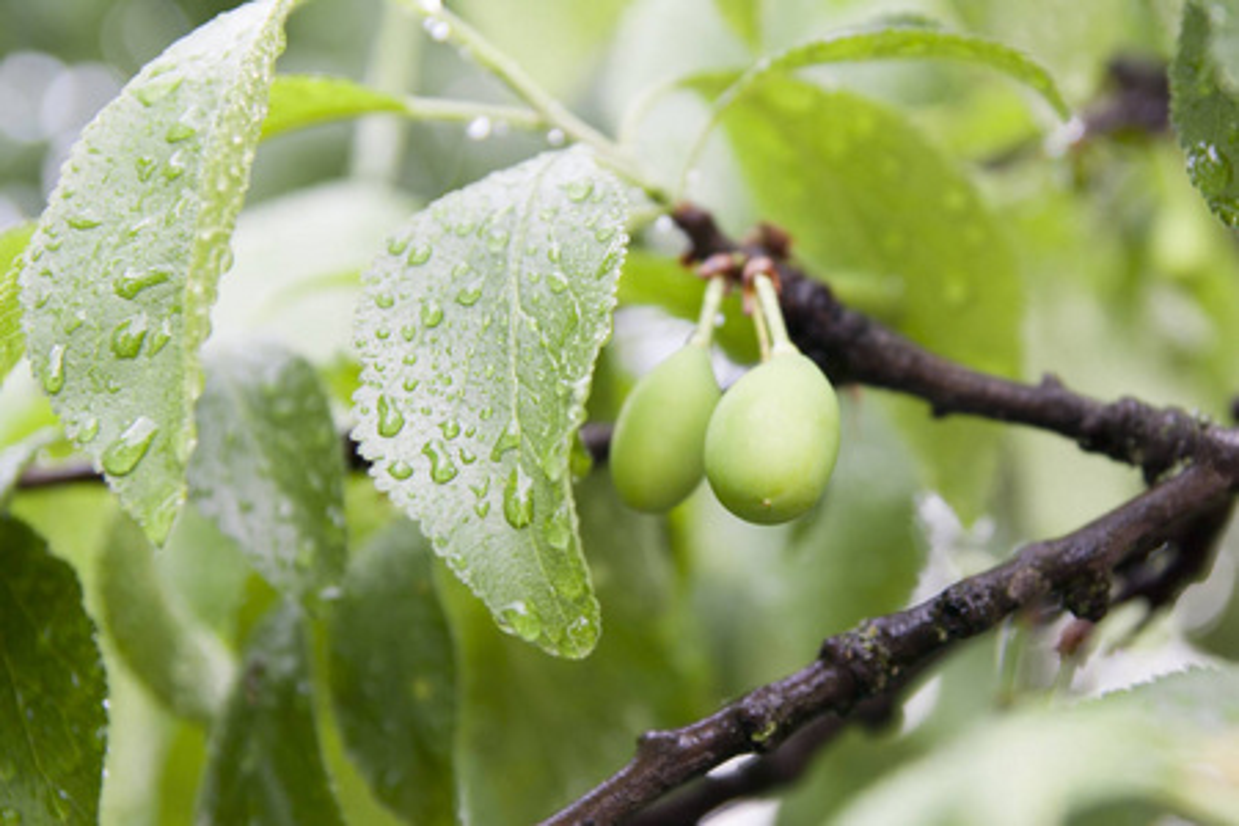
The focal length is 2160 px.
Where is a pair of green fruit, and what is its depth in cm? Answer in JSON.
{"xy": [731, 433], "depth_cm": 24.6}
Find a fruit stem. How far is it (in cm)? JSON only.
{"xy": [772, 318], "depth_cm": 26.5}
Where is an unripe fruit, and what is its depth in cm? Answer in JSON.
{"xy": [775, 441], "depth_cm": 24.3}
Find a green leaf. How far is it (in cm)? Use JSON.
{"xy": [494, 381], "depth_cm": 23.3}
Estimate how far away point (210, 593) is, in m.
0.328
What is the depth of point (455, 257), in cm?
24.5
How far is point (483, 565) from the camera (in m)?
0.226
